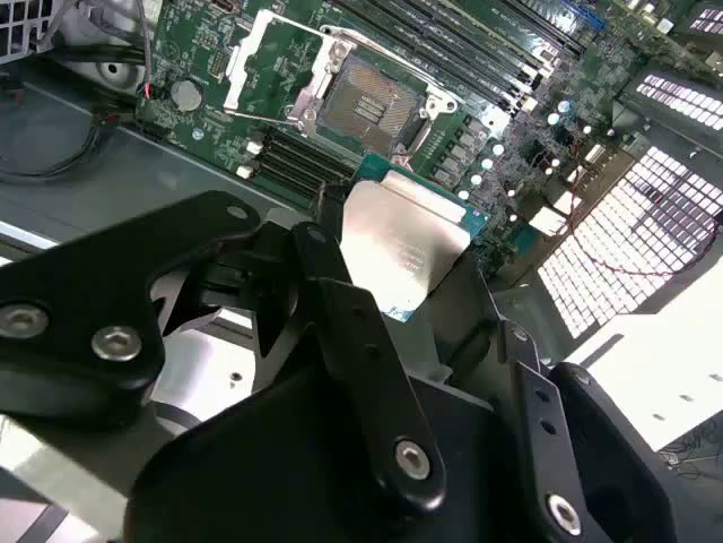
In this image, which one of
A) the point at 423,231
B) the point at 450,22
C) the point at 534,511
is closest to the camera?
the point at 534,511

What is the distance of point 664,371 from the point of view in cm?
49.0

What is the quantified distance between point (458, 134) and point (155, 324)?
0.941 feet

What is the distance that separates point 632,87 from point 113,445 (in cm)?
34.7

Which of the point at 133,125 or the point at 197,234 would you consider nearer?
the point at 197,234

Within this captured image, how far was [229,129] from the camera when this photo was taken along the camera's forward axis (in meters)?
0.318

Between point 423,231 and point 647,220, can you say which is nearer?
point 423,231

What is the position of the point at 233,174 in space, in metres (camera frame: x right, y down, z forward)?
(-0.097, -0.072, 0.339)

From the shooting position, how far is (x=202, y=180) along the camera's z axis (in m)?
0.315

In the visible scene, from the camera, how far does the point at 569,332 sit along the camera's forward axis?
0.283m

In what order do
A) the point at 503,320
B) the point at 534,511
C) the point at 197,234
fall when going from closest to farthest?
1. the point at 534,511
2. the point at 197,234
3. the point at 503,320

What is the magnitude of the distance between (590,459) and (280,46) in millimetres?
284

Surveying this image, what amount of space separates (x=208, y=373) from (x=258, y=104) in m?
0.244

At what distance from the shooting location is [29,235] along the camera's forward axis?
0.196 m

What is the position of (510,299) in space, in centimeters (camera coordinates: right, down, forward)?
(10.8, 2.2, 32.2)

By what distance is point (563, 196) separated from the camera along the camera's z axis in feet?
1.032

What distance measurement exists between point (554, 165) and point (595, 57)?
72 millimetres

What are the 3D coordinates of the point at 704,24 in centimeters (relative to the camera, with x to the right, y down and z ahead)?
(19.5, -13.9, 25.2)

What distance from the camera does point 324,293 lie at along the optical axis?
88 millimetres

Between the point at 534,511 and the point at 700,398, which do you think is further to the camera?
the point at 700,398

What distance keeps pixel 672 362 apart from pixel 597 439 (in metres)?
0.483

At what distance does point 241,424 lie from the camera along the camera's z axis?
0.064 m

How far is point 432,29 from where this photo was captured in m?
0.278
